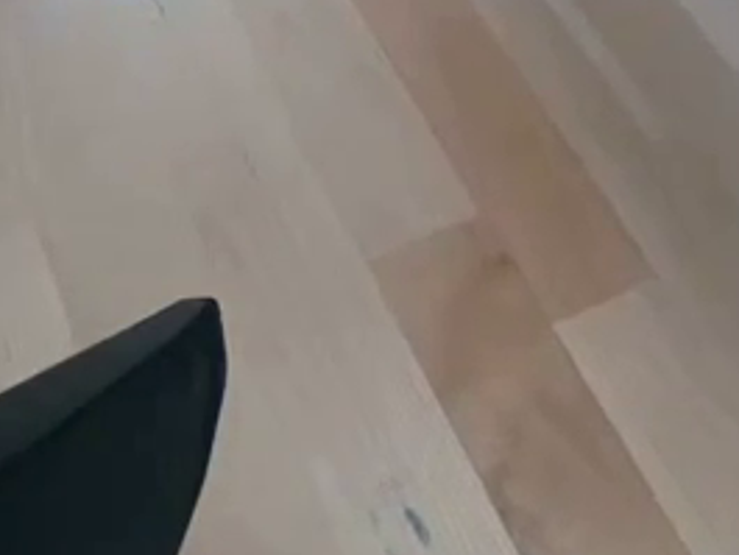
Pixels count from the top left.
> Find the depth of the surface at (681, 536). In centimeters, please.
26.9 cm.
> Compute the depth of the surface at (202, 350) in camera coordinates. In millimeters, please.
99 mm.
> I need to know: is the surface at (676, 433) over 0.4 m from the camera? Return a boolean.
False
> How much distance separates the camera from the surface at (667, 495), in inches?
10.8 in.
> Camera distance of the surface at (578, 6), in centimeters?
37.9 cm.
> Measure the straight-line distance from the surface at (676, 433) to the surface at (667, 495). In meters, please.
0.021 m.
